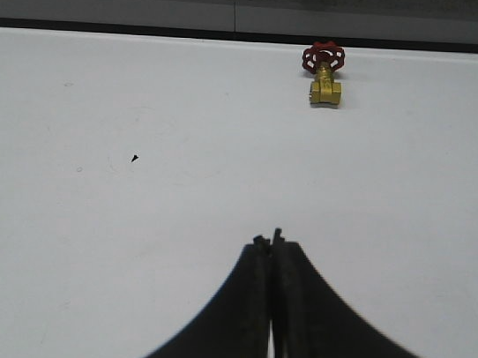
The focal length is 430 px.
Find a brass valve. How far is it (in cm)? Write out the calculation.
Pixel: (324, 59)
Edges: (321, 103), (324, 44)
Size in the image = √((324 - 321)² + (103 - 44)²) = 59 px
Physical size ≈ 7.2 cm
Distance from the camera = focal length × physical size / size in the image = 430 × 7.2 / 59 = 52.5 cm
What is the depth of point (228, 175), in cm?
42.1
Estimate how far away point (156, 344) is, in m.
0.308
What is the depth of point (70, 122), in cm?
46.0
